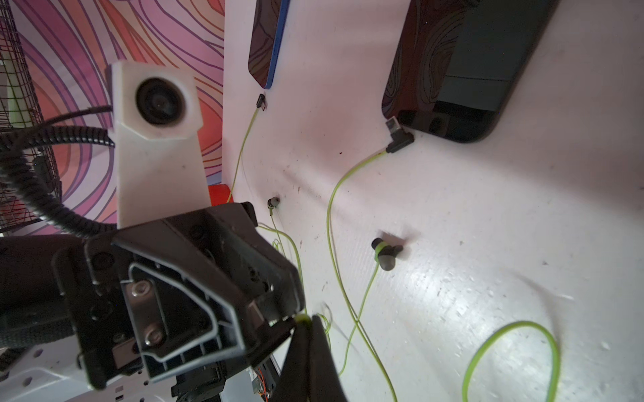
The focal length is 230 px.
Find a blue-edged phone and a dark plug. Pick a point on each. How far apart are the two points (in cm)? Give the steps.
Blue-edged phone: at (267, 41), depth ≈ 28.5 cm
Dark plug: at (397, 137), depth ≈ 16.1 cm
Gap in the image plane ≈ 18.6 cm
Depth gap = 28.5 − 16.1 = 12.4 cm
Distance = √(gap in the image plane² + depth gap²) = √(18.6² + 12.4²) = 22.4 cm
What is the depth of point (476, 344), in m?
0.140
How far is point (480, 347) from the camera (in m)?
0.138
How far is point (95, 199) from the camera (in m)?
0.466
